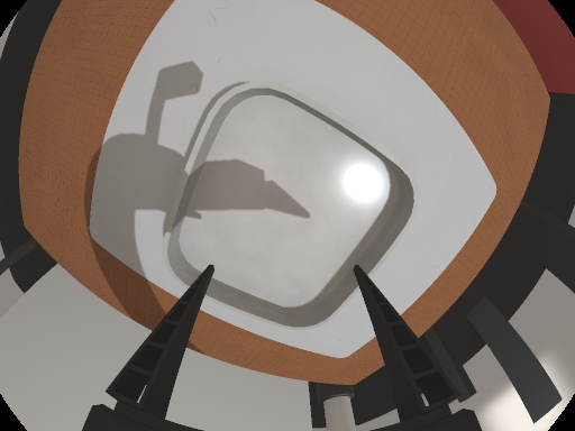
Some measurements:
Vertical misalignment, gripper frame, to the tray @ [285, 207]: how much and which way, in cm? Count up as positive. +2.2
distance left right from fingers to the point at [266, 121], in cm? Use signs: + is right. -1.5
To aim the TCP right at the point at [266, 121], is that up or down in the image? up
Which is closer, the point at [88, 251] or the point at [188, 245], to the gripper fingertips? point at [188, 245]
